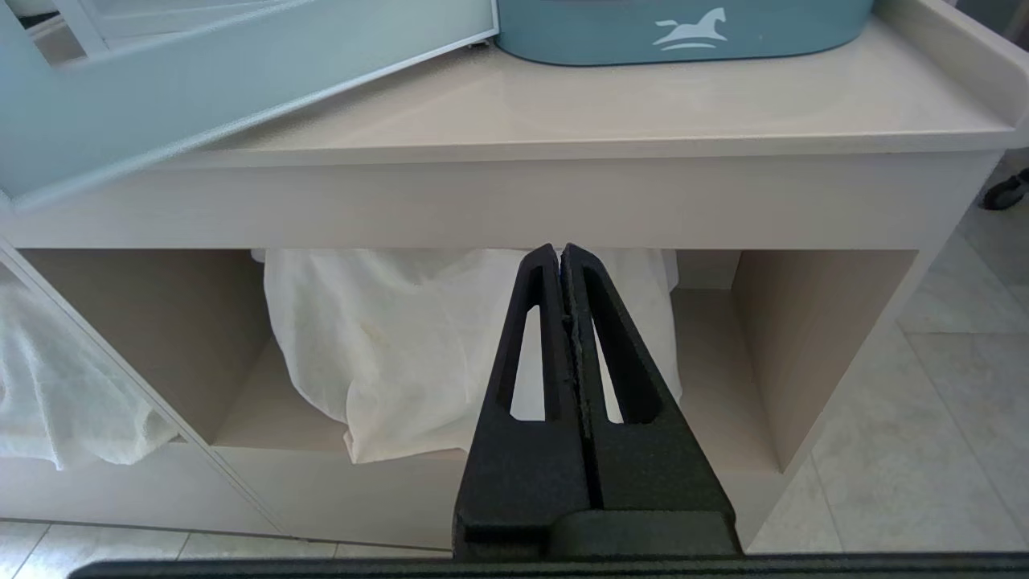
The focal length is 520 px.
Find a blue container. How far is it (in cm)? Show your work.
Position in the image: (580, 33)
Edge pixels: (500, 32), (860, 32)
Size in pixels = 860 - 500 = 360 px
Real size ≈ 29.9 cm
Distance = focal length · real size / size in pixels = 520 · 29.9 / 360 = 43.2 cm
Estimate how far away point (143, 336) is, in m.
0.66
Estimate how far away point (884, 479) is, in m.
1.07
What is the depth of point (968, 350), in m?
1.25
